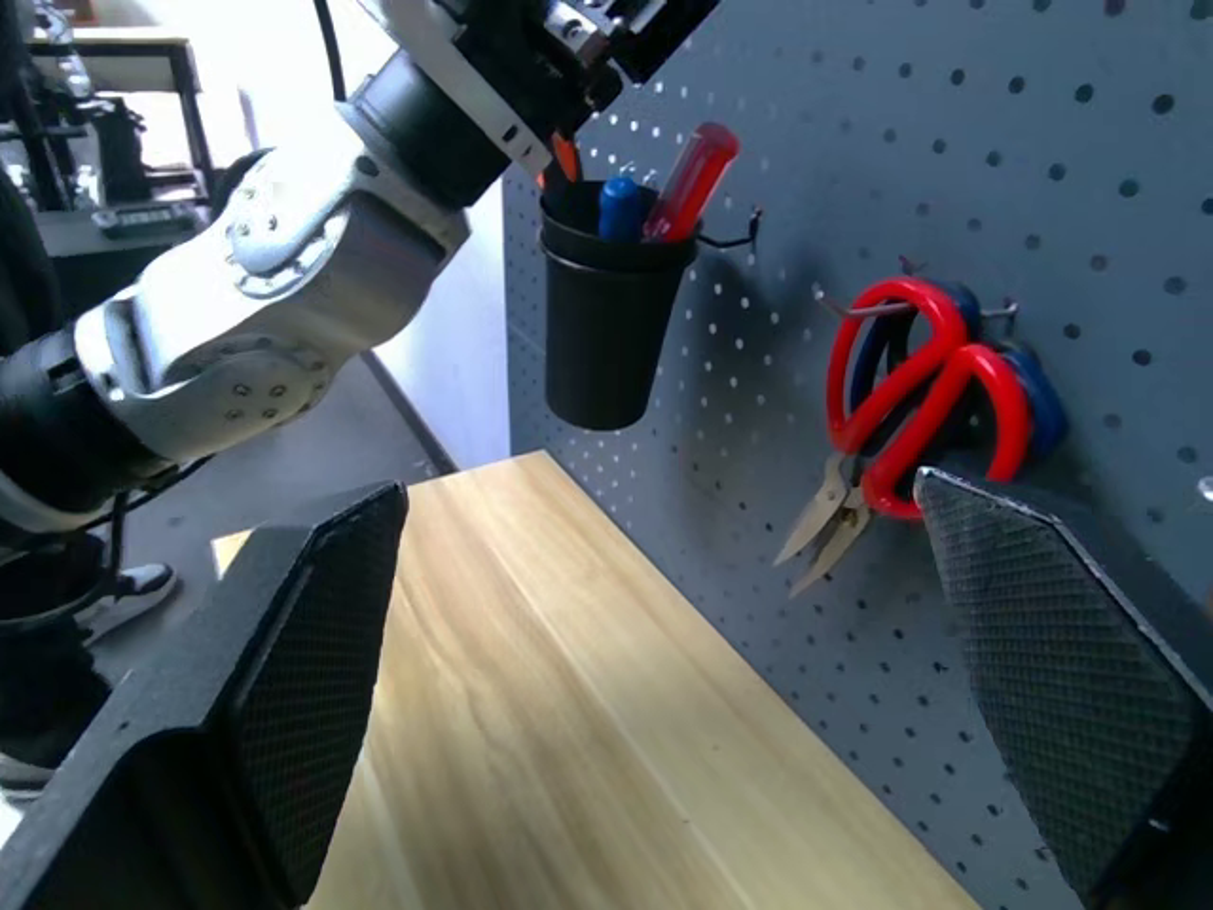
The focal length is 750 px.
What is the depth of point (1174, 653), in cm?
6.2
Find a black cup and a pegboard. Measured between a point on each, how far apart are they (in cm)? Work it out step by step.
Black cup: at (613, 292), depth ≈ 35.4 cm
Pegboard: at (1016, 146), depth ≈ 26.3 cm
Difference in the image plane ≈ 14.6 cm
Depth difference = 35.4 - 26.3 = 9.1 cm
Straight-line distance = sqrt(difference in the image plane^2 + depth difference^2) = sqrt(14.6^2 + 9.1^2) = 17.2 cm
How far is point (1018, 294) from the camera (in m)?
0.27
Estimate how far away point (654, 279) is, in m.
0.35
